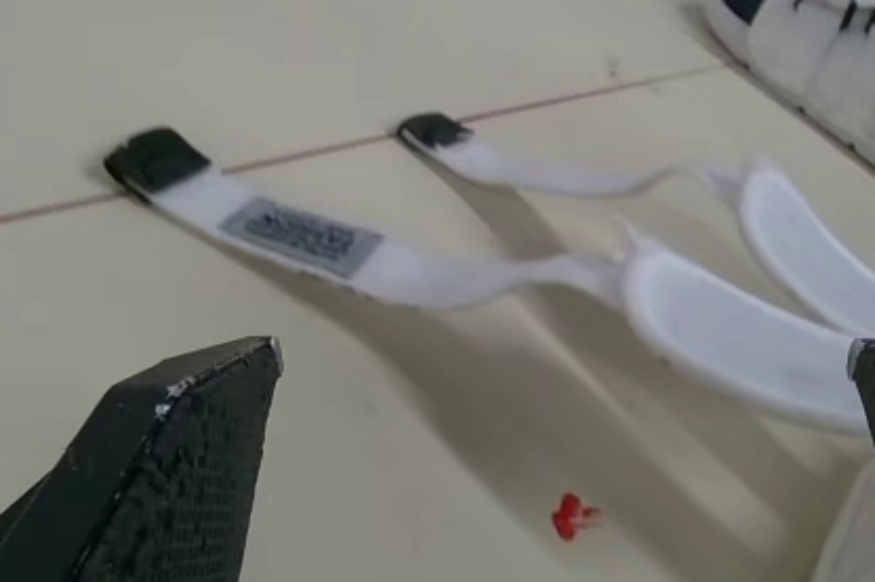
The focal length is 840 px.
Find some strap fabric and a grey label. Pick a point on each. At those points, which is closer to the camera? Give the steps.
Strap fabric: pixel (861, 51), depth ≈ 41.8 cm
Grey label: pixel (306, 238), depth ≈ 22.0 cm
Compare the depths: 22.0 < 41.8
Closer to the camera: grey label
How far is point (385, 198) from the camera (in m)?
0.249
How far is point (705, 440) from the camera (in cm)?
22.4
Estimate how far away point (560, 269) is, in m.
0.206
